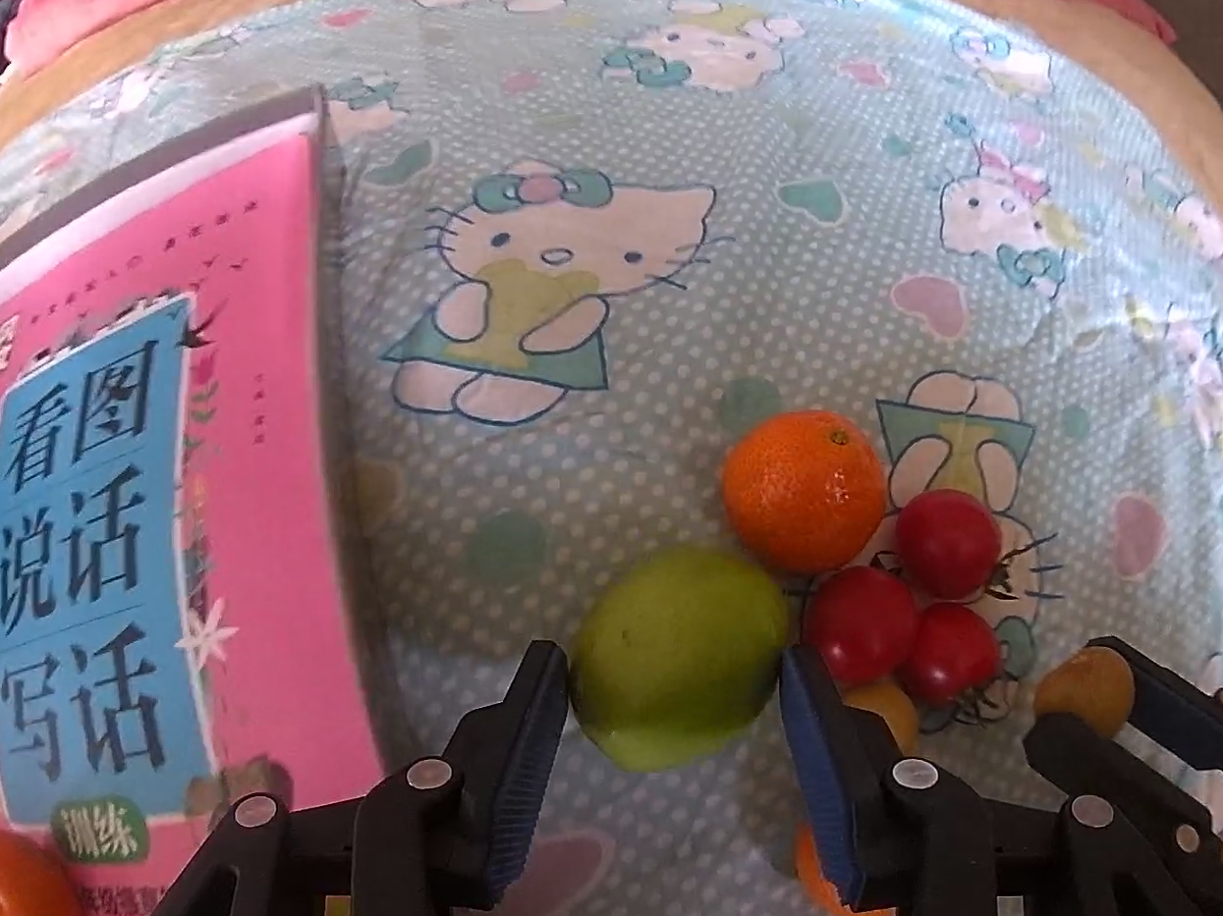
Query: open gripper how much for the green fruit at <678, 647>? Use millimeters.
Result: approximately 51 mm
